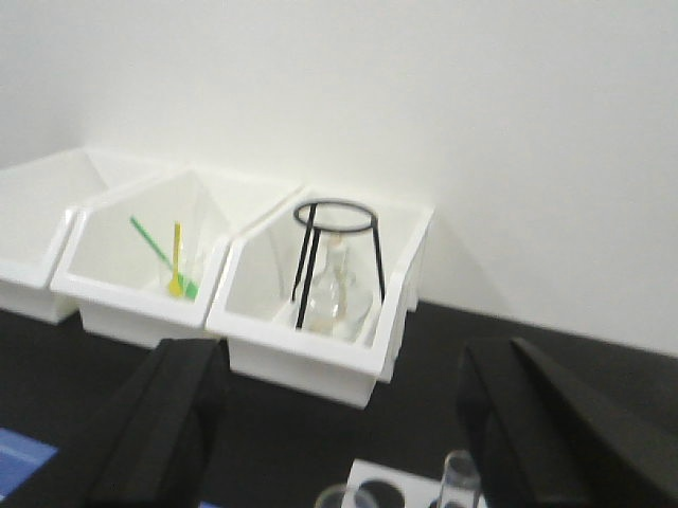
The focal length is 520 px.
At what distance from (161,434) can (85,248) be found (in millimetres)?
474

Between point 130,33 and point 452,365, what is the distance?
0.528m

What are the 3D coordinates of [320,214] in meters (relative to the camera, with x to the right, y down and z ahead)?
(-0.018, -0.025, 0.541)

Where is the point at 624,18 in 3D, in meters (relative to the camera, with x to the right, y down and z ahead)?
(0.261, -0.202, 0.481)

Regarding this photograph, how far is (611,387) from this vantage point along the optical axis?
1.665 feet

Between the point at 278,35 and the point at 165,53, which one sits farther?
the point at 165,53

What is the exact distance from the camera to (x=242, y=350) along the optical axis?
1.522ft

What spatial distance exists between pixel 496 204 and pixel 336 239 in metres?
0.201

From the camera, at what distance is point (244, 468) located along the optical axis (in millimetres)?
379

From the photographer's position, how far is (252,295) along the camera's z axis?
0.499 m

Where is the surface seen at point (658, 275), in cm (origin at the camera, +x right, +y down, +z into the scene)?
(33.4, 3.8, 55.0)

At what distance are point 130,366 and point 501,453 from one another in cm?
45.8

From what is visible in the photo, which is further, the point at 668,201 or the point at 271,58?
the point at 271,58

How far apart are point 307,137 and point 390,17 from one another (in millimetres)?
158

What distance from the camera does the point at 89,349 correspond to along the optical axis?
0.495m

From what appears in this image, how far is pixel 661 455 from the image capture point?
69 mm

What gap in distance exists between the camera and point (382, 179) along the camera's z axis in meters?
0.603

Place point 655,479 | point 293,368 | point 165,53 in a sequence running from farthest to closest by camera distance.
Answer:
point 165,53
point 293,368
point 655,479

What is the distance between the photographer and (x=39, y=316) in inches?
20.88

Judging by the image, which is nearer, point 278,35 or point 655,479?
point 655,479

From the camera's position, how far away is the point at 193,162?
670 millimetres

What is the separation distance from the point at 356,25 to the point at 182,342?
20.12 inches

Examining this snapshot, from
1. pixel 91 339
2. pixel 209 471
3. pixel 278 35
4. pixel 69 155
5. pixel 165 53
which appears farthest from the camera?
pixel 69 155
